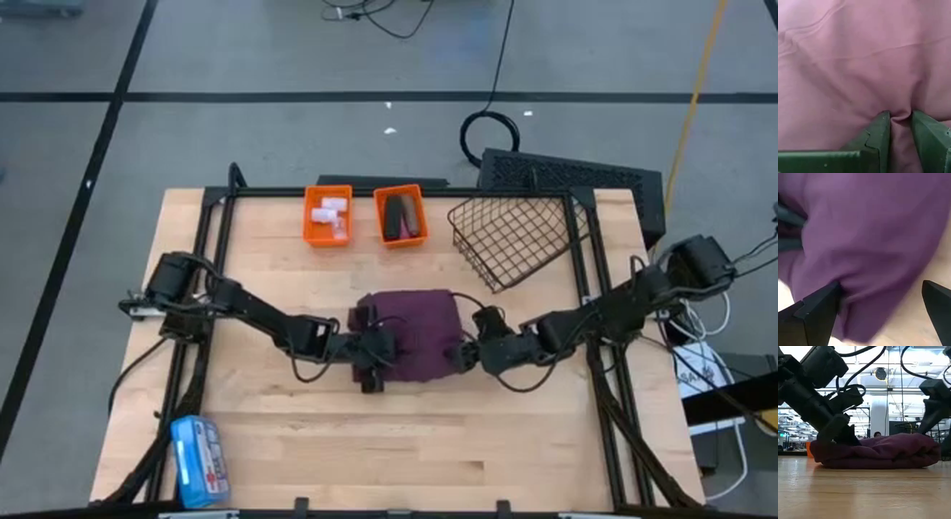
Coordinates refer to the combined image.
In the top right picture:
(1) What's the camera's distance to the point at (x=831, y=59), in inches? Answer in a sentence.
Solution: The estimated depth of the point at (x=831, y=59) from the camera is 5.4 inches.
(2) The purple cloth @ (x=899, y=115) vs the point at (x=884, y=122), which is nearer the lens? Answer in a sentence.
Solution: The nearer to the camera, of the purple cloth @ (x=899, y=115) and the point at (x=884, y=122), is the point at (x=884, y=122).
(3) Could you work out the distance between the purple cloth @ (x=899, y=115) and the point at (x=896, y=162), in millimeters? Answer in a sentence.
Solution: The vector from the purple cloth @ (x=899, y=115) to the point at (x=896, y=162) has a length of 32 millimeters.
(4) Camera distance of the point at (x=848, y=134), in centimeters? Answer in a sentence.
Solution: In camera coordinates, the point at (x=848, y=134) has a depth of 11.7 centimeters.
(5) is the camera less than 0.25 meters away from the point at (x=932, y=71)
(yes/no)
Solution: Yes.
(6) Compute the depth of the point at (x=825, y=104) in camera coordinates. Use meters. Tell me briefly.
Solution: The point at (x=825, y=104) sits 0.129 meters from the camera.
